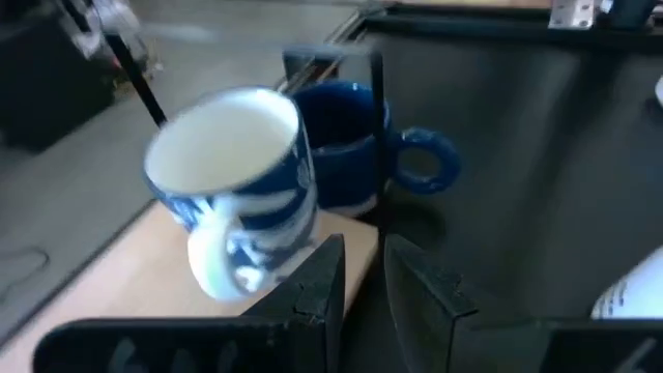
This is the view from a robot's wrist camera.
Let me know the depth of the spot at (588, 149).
32.6 centimetres
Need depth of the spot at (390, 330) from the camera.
23.9 centimetres
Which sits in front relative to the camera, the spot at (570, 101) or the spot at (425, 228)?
the spot at (425, 228)
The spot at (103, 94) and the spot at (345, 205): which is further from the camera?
the spot at (103, 94)
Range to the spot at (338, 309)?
7.2 centimetres
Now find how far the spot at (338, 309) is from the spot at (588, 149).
36.1 centimetres
